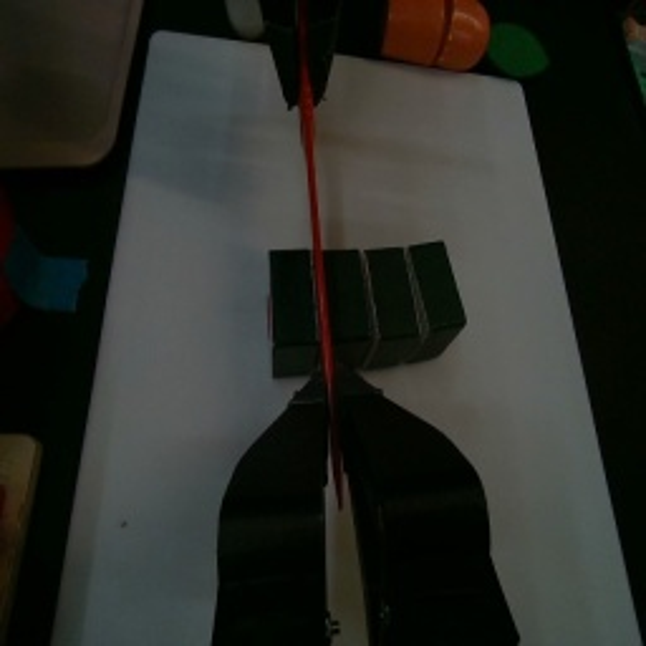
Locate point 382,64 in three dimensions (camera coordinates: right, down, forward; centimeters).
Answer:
(4.2, -14.1, 27.9)

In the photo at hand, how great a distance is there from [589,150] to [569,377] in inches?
5.69

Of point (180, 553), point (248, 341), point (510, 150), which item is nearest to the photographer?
point (180, 553)

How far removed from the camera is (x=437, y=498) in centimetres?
7.3

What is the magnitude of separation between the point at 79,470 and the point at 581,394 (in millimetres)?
252

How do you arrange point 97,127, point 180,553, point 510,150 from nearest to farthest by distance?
point 180,553
point 97,127
point 510,150

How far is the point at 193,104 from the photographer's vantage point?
246 mm

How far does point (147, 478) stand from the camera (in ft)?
0.56

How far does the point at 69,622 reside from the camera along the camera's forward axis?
0.15m

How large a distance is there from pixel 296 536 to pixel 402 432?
1.29 inches

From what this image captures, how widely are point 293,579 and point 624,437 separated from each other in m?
0.21

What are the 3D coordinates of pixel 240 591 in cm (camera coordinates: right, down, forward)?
(-1.5, 3.6, 7.0)

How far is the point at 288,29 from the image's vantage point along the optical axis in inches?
5.98

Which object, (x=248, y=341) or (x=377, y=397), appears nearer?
(x=377, y=397)

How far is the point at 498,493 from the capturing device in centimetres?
18.7

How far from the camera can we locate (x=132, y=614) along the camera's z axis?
6.03 inches

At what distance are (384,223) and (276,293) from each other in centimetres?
9.2

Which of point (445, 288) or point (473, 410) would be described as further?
point (473, 410)

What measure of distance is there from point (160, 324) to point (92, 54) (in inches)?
6.26

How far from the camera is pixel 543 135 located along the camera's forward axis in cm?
27.7

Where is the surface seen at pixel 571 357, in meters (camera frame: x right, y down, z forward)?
(0.139, 0.014, 0.217)

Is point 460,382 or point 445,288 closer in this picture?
point 445,288

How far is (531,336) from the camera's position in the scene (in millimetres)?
219
